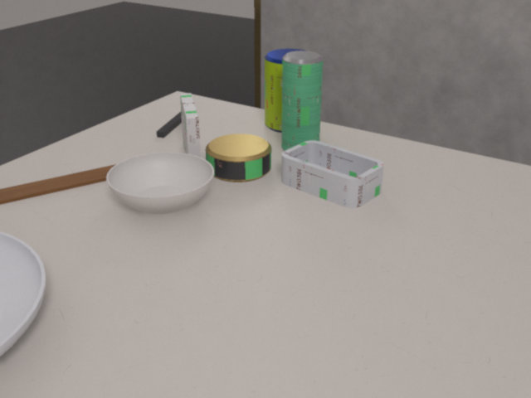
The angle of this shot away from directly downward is 63 deg.
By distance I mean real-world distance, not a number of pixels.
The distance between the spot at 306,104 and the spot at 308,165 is 115 mm.
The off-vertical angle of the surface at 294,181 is 0 deg.
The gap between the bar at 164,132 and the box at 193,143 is 42 mm.
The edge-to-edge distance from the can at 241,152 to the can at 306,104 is 38 mm.
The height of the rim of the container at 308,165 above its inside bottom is 30 mm.
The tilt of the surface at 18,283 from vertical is 68 deg.
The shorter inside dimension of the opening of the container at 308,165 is 55 mm.
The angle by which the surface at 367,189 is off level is 90 deg.
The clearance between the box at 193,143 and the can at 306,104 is 118 mm.
